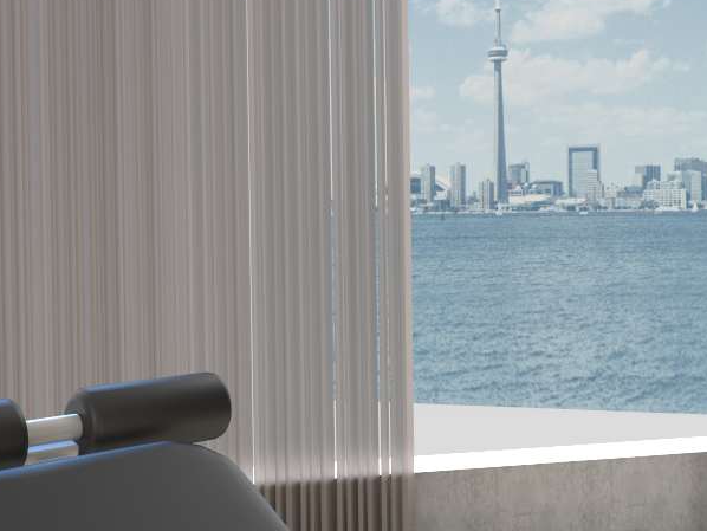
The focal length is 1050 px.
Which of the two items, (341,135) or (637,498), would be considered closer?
(341,135)

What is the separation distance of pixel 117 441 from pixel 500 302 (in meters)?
31.5

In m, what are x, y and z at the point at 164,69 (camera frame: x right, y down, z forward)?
(-0.46, -0.48, 2.58)

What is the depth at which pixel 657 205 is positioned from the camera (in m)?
30.5

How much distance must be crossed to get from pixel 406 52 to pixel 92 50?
30.5 inches

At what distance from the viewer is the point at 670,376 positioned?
30645 millimetres

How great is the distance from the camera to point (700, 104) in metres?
30.0

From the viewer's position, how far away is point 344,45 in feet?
8.63

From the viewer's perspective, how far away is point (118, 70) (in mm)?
2566

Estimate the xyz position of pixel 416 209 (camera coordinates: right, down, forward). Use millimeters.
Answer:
(2003, -1759, 33049)

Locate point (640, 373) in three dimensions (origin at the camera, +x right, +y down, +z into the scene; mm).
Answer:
(8544, 3210, 30931)

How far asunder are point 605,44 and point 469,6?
4.40 m

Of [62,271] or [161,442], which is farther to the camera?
[62,271]

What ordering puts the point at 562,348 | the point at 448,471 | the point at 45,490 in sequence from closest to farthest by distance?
the point at 45,490, the point at 448,471, the point at 562,348

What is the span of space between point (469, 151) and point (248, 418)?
30.2 metres

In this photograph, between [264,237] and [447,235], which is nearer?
[264,237]

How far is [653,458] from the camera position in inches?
115

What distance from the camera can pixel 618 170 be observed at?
30.9 meters

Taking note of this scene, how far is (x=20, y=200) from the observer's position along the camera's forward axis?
8.31 feet

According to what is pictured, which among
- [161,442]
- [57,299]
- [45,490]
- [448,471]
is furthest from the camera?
[448,471]

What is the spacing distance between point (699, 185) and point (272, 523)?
30.8 metres

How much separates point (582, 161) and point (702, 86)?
4.10 m

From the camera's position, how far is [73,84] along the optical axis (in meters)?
2.52
